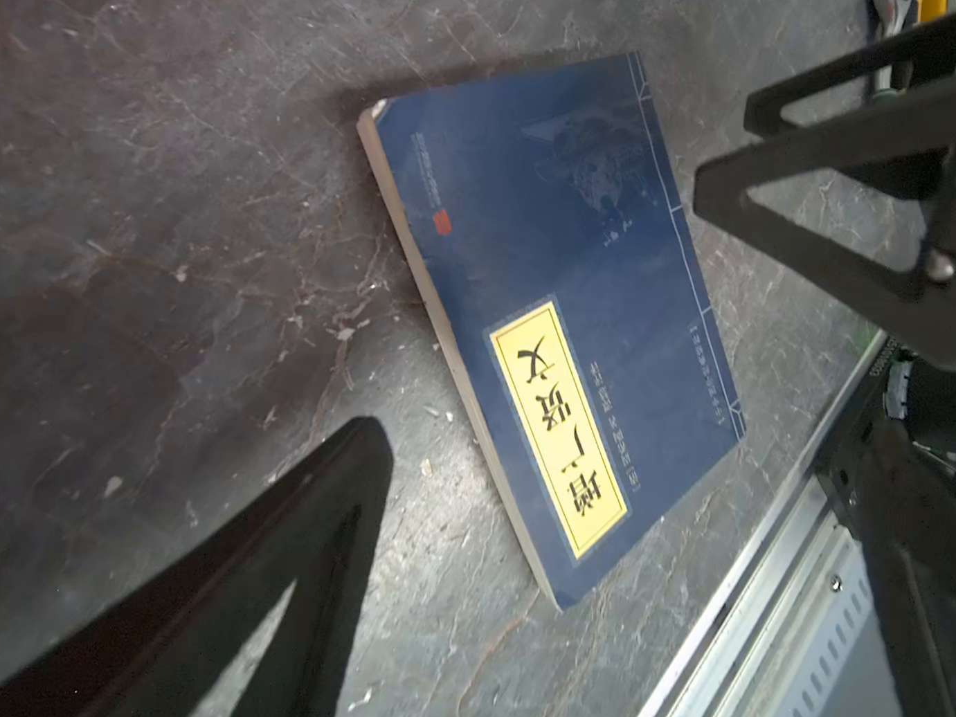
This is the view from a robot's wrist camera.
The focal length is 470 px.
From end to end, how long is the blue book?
approximately 18.3 centimetres
